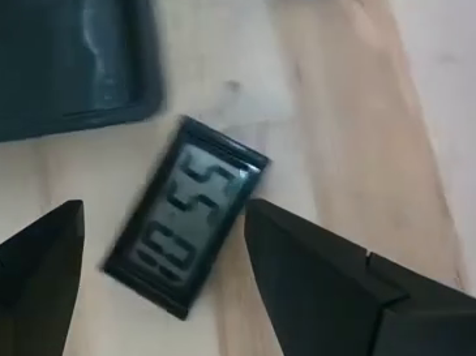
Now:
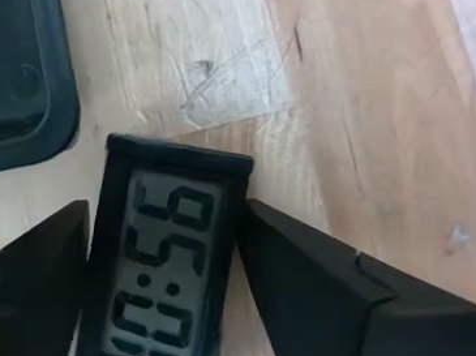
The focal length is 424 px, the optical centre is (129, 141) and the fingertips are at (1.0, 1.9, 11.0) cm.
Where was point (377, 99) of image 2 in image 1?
[352, 116]
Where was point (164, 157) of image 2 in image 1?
[211, 138]
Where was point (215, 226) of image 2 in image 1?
[231, 198]
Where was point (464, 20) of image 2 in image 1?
[413, 65]
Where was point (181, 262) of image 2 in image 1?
[201, 214]
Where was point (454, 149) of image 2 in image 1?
[403, 150]
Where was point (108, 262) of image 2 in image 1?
[151, 197]
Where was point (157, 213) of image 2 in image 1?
[194, 177]
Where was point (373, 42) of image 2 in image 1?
[350, 76]
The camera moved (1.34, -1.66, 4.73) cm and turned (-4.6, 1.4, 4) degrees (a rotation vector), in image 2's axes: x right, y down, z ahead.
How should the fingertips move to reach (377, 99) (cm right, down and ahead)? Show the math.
Same point in image 1: (352, 116)
Lens distortion: small
With the camera's turn undone = (352, 116) rotated by (4.6, -1.4, -4) degrees = (338, 67)
Shift in x = 338 − 377 = -39 px
Pixels from centre = 338 − 129 = 209 px
Depth = (focal length × move right − pixels from centre × move ahead) / shift = (424 × 1.34 − 209 × 4.73) / (-39) = (568.16 − 988.57) / (-39) = -420.41 / (-39) = 10.8 cm
Right of the camera = (x − centre x) × depth / focal length = (377 − 129) × 10.8 / 424 = 6.3 cm
Down from the camera = (y − centre y) × depth / focal length = (99 − 141) × 10.8 / 424 = -1.1 cm
From the fingertips = (right, down, depth) − fingertips = (6.3, -1.1, 10.8) − (1.0, 1.9, 11.0) = (5.3, -3.0, -0.2) cm
Is that point where the fingertips would close? no
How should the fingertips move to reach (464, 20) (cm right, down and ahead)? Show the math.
Same point in image 1: (413, 65)
Lens distortion: small
With the camera's turn undone = (413, 65) rotated by (4.6, -1.4, -4) degrees = (396, 11)
Shift in x = 396 − 464 = -68 px
Pixels from centre = 396 − 129 = 267 px
Depth = (focal length × move right − pixels from centre × move ahead) / shift = (424 × 1.34 − 267 × 4.73) / (-68) = (568.16 − 1262.91) / (-68) = -694.75 / (-68) = 10.2 cm
Right of the camera ≈ 8.2 cm
Down from the camera ≈ -3.0 cm
From the fingertips = (right, down, depth) − fingertips = (8.2, -3.0, 10.2) − (1.0, 1.9, 11.0) = (7.2, -4.9, -0.8) cm
Is that point where the fingertips would close? no
